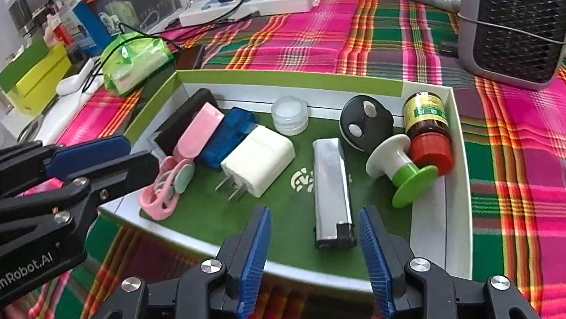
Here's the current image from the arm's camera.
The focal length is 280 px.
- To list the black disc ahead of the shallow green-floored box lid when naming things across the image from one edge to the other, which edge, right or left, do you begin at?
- Left
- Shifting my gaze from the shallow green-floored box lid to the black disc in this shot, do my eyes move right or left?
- Left
